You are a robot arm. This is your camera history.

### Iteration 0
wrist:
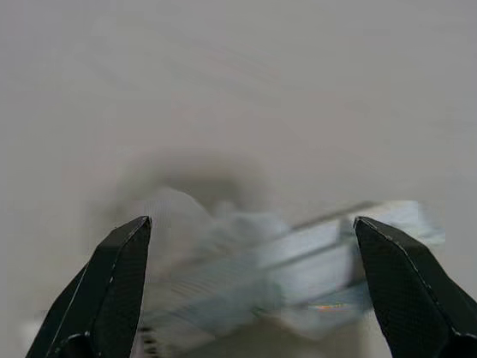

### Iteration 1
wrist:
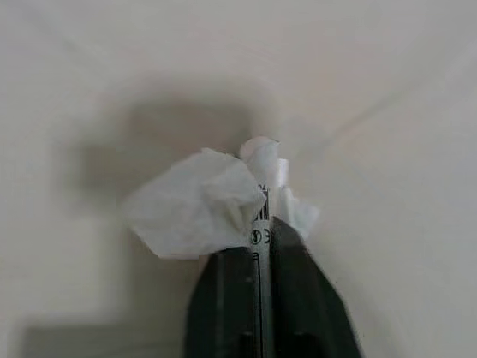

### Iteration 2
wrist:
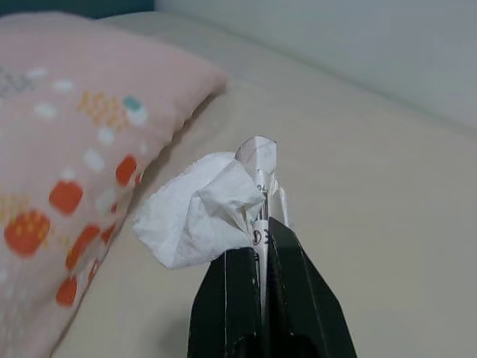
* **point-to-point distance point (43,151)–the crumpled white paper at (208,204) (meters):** 0.260
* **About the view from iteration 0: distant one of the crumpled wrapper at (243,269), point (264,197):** point (264,197)
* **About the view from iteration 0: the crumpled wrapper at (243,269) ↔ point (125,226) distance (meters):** 0.037
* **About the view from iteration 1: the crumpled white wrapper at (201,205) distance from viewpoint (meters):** 0.087
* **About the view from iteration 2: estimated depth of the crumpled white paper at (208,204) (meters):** 0.091
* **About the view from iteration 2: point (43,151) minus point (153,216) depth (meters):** 0.198
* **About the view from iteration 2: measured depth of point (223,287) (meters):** 0.075
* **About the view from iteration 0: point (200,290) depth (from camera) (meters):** 0.103
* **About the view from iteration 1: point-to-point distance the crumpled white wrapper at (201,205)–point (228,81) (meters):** 0.047
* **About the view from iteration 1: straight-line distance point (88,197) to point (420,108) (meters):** 0.111
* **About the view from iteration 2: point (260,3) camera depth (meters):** 0.875
